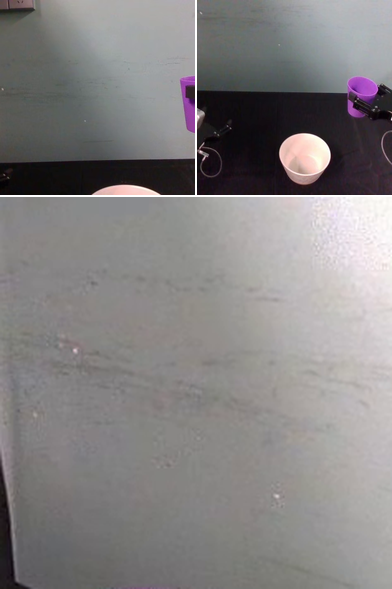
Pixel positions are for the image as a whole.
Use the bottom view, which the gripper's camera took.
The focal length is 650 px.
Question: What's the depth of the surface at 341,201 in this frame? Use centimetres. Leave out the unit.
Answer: 69.9

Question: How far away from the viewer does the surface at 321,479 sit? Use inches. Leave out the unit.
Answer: 30.2

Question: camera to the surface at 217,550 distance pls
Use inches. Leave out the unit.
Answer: 34.0

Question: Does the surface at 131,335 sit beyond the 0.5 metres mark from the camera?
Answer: yes

